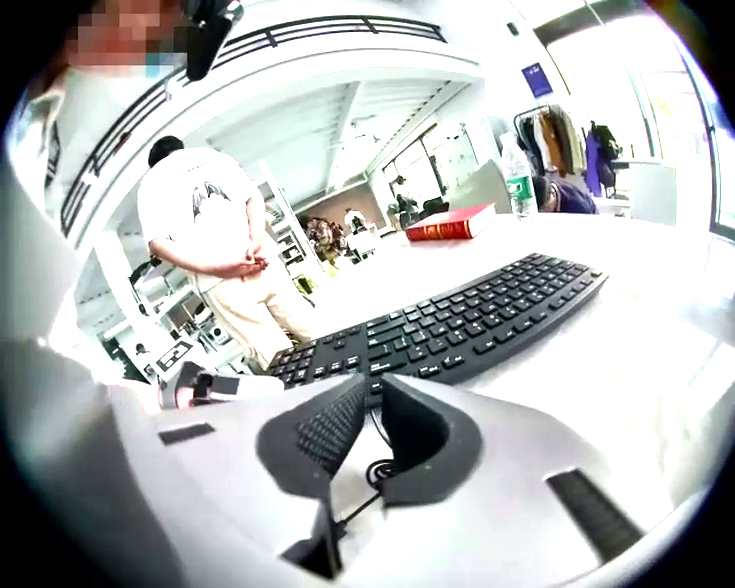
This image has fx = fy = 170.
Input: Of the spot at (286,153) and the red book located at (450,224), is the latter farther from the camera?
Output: no
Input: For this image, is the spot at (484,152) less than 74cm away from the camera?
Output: no
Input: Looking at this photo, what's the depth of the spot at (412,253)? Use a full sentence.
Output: From the look of it, the spot at (412,253) is 49.3cm from the camera.
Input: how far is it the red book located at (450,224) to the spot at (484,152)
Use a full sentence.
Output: In the real scene, the red book located at (450,224) and the spot at (484,152) are separated by 256.6cm, point to point.
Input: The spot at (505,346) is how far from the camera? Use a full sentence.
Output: The picture puts the spot at (505,346) at a depth of 11.7cm.
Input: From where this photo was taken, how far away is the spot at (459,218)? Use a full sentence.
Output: Along the camera's viewing axis, the spot at (459,218) is 42.3cm out.
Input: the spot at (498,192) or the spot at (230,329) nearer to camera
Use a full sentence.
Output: Of the spot at (498,192) and the spot at (230,329), the camera is closer to the spot at (230,329).
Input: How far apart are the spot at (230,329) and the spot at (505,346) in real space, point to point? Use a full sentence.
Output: Measured point to point, the spot at (230,329) and the spot at (505,346) are 78.4cm apart.
